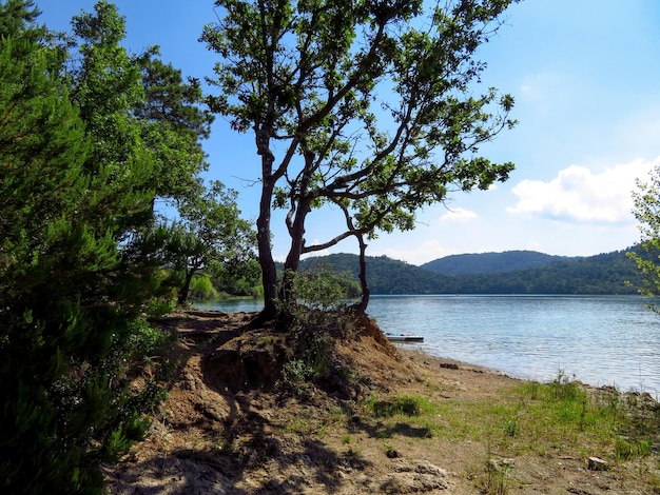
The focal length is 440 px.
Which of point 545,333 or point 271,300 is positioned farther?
point 545,333

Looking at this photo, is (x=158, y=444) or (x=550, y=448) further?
(x=550, y=448)

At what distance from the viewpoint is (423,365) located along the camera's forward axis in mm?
15977

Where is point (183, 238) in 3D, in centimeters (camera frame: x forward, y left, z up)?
(502, 168, 10)

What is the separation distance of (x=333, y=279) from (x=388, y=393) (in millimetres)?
3051

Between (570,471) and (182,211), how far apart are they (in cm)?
1641

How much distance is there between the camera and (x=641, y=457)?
721 centimetres

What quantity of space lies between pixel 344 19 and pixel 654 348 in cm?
2730

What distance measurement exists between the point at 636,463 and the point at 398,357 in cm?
748

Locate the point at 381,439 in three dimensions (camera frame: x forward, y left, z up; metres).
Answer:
(7.52, -0.88, -3.32)

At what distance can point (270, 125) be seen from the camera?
37.0ft

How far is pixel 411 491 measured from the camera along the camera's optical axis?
5.80 metres

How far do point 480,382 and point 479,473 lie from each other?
827cm

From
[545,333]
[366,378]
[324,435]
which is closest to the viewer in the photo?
[324,435]

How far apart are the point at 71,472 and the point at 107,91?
831 cm

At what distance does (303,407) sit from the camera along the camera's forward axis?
8.59 metres

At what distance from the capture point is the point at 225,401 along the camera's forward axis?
7.95 meters

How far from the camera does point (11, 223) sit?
357 cm

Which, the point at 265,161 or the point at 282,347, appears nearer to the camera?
the point at 282,347

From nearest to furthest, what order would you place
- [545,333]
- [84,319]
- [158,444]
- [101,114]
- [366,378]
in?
[84,319] < [158,444] < [101,114] < [366,378] < [545,333]

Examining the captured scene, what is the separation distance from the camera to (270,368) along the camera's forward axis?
932cm

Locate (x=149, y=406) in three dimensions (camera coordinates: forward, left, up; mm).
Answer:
(4820, 2001, -1756)

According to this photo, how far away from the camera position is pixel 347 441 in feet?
24.0
